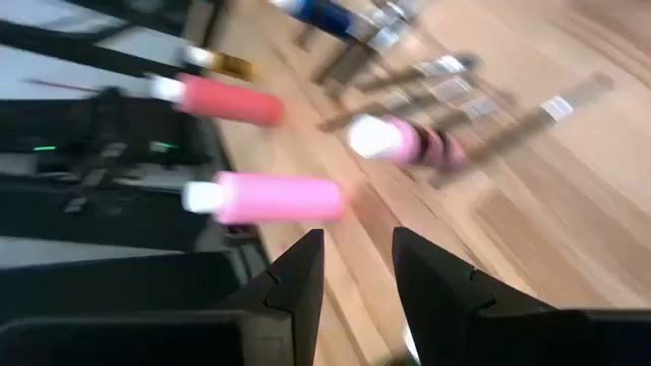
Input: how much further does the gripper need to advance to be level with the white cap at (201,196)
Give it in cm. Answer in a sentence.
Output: Only counting the approach direction, the white cap at (201,196) is forward of the fingertip plane by 17.2 cm.
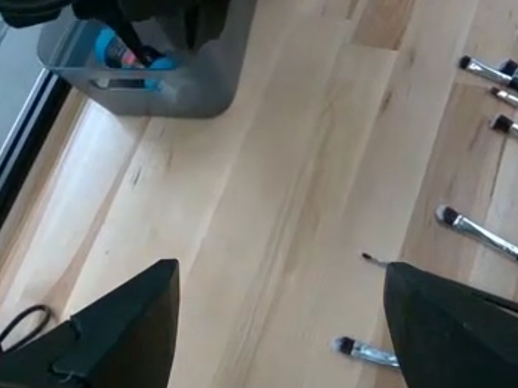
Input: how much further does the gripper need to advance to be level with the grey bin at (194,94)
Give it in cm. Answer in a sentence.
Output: Only counting the approach direction, the grey bin at (194,94) is forward of the fingertip plane by 26.5 cm.
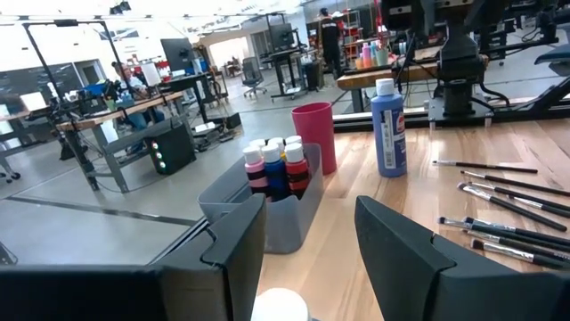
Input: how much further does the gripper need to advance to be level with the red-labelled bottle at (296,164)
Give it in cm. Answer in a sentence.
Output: Only counting the approach direction, the red-labelled bottle at (296,164) is forward of the fingertip plane by 30.9 cm.
